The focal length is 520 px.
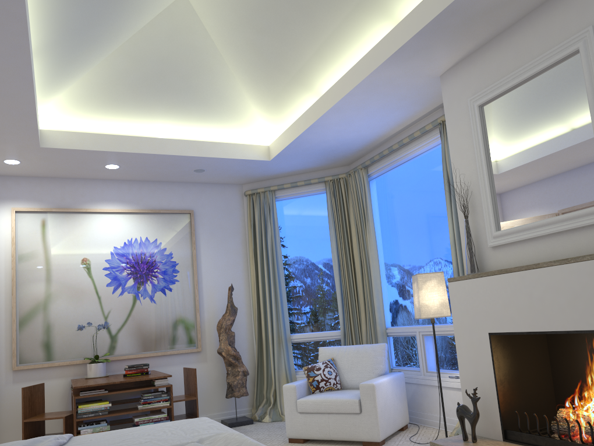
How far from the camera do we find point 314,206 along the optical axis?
18.1 ft

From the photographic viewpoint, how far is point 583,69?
2.55m

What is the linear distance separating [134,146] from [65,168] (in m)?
0.76

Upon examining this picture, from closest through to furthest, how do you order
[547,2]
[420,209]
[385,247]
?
[547,2] < [420,209] < [385,247]

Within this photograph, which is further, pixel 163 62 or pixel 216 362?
pixel 216 362

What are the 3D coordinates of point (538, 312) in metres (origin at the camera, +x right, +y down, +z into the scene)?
(1.26, 0.47, 2.67)

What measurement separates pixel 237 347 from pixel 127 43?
3.06 m

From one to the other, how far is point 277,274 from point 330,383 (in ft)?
4.96

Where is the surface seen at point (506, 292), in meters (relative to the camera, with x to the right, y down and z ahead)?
(1.17, 0.39, 2.87)

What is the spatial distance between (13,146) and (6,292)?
1.35m

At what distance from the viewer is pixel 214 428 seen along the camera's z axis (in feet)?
7.11

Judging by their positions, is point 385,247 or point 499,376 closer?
point 499,376

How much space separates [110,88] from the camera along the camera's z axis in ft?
14.0

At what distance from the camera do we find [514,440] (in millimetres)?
2811

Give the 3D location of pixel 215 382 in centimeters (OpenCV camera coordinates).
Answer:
(-83, 162, 517)

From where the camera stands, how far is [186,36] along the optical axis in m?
4.14

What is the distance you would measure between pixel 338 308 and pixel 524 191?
2.61 m

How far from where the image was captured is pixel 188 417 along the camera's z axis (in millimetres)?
4494

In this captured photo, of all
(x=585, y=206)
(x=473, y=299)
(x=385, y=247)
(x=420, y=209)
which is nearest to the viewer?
(x=585, y=206)

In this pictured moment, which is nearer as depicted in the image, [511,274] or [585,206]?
[585,206]

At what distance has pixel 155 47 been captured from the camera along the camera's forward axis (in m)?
4.13

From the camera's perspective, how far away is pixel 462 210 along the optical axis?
11.0 feet

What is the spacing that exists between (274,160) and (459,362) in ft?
8.70
